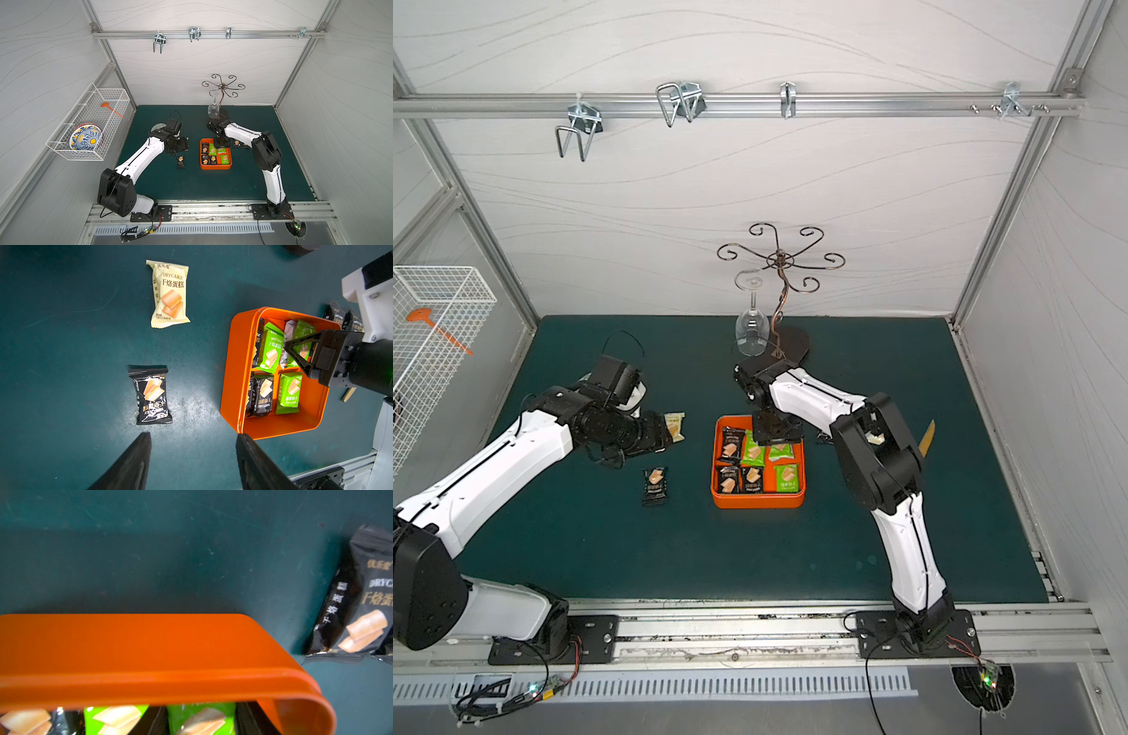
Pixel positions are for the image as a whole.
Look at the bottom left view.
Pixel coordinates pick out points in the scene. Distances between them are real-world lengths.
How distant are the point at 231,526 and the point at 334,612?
89mm

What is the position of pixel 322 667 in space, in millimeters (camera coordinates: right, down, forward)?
(109, 46, 121)

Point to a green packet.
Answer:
[191,712]

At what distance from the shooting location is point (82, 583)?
0.084 meters

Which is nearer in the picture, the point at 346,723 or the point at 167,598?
the point at 167,598

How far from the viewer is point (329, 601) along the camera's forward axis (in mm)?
96

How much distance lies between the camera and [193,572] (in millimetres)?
87

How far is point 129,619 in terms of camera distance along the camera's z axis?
0.269ft

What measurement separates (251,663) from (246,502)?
82 millimetres

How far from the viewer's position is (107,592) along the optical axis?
86mm

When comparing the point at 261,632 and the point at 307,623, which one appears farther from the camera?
the point at 307,623

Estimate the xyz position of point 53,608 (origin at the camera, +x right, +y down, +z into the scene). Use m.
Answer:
(-0.091, -0.001, 0.086)

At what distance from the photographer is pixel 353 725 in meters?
0.150

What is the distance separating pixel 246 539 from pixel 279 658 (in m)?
0.066

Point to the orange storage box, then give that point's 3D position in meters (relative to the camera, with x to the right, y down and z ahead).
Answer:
(149, 648), at (-0.021, 0.015, 0.058)

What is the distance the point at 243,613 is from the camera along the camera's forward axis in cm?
9.9

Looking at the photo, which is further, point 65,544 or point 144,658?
point 65,544

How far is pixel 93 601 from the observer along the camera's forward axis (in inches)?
3.43

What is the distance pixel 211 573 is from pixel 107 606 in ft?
0.229
